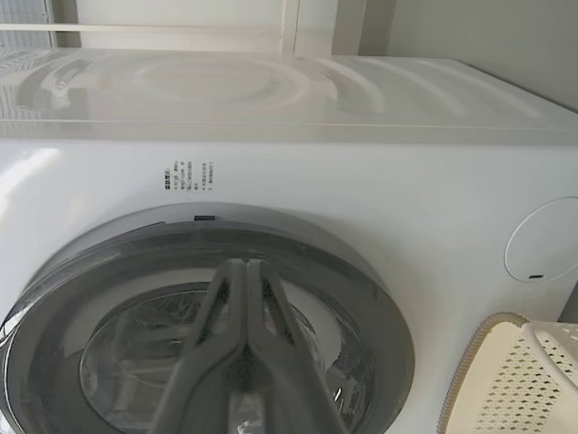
* **point (464, 236) camera distance (cm):** 48.2
* **the door at (384, 351) distance to camera (cm):** 49.2
* **point (456, 172) observed depth (cm):** 43.9
* **point (163, 3) depth (cm):** 98.2
* **deeper of point (30, 25) and point (160, 306):** point (30, 25)
